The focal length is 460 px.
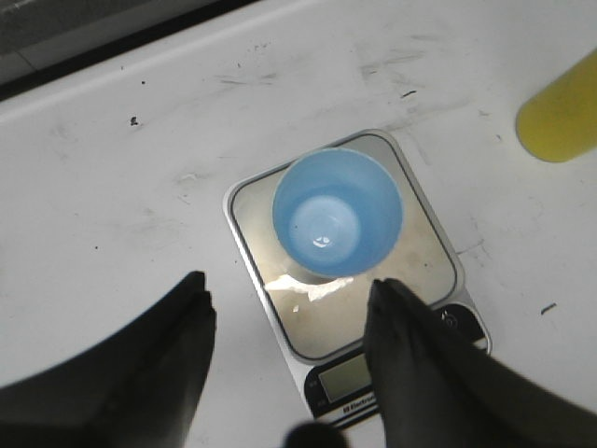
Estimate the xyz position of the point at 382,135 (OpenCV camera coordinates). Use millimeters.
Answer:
(65, -52, 355)

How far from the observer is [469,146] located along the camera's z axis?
39.7 centimetres

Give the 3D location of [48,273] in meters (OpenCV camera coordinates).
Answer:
(-0.196, 0.055, 0.361)

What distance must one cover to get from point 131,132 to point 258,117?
0.108 meters

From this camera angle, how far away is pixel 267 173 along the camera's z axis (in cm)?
34.2

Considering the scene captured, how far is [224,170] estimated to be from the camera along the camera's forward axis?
0.383m

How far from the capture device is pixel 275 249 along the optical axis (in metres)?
0.332

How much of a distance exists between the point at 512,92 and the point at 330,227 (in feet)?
0.713

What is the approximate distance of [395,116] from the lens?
1.312 feet

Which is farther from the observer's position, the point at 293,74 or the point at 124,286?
the point at 293,74

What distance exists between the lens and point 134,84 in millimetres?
396

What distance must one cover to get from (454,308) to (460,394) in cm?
29.0

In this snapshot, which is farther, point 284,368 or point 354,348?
point 284,368

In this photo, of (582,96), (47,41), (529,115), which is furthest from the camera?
(529,115)

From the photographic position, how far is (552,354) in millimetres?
362

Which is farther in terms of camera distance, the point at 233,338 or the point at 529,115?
the point at 529,115

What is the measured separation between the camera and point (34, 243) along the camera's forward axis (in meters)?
0.365

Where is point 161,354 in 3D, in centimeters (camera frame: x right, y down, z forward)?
(-2.4, 2.7, 8.2)

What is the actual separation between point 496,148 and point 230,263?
0.810 feet

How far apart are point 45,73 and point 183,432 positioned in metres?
0.383

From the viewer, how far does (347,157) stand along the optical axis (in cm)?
26.5

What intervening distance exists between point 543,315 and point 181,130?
13.07 inches

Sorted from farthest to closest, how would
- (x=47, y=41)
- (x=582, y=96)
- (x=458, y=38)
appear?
(x=458, y=38), (x=47, y=41), (x=582, y=96)
